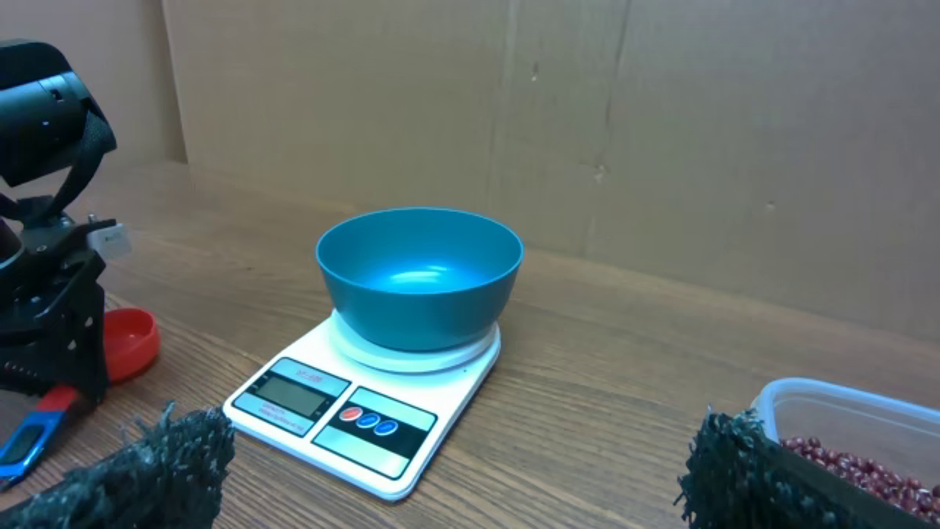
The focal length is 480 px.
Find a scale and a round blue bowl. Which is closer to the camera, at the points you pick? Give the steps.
Scale: pixel (354, 403), depth ≈ 33.8 cm
Round blue bowl: pixel (419, 263), depth ≈ 46.8 cm
Compare the depths: 33.8 < 46.8
Answer: scale
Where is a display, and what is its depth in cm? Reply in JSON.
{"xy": [285, 394], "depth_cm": 34.4}
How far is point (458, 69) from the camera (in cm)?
63.2
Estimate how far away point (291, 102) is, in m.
0.780
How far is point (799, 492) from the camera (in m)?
0.069
